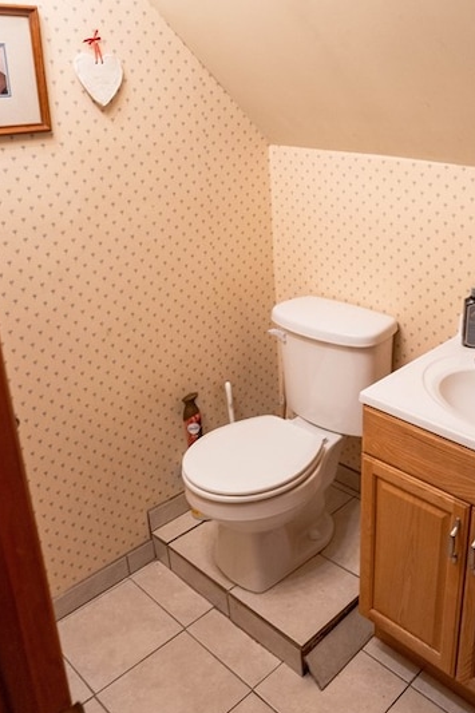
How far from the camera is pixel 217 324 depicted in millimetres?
2330

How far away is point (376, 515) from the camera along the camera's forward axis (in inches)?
66.7

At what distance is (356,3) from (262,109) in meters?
0.73

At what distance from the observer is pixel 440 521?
1524 mm

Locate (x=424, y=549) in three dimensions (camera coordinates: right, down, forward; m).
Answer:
(0.47, 0.48, 1.59)

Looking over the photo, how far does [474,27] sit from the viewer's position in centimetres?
122

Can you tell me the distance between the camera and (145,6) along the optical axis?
5.84 feet

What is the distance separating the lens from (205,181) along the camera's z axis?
2.10 m

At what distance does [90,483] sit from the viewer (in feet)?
7.00

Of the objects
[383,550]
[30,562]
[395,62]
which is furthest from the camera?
[383,550]

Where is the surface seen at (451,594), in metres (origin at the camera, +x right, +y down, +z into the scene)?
(0.53, 0.57, 1.56)

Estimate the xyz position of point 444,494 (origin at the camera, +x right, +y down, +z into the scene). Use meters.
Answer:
(0.49, 0.32, 1.48)

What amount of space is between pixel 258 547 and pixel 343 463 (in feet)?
2.03

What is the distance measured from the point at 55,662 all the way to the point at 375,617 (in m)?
1.35

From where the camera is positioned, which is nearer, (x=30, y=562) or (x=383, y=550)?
(x=30, y=562)

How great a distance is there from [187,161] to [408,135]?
735 millimetres

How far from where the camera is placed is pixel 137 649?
2047 millimetres

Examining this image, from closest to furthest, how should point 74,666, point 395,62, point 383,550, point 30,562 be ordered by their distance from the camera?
point 30,562 → point 395,62 → point 383,550 → point 74,666

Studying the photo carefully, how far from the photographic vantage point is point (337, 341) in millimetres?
1978

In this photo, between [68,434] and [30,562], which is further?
[68,434]

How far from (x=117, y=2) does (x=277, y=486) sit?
1483mm

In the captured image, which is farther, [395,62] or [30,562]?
[395,62]

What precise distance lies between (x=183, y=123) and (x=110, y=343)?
751 mm
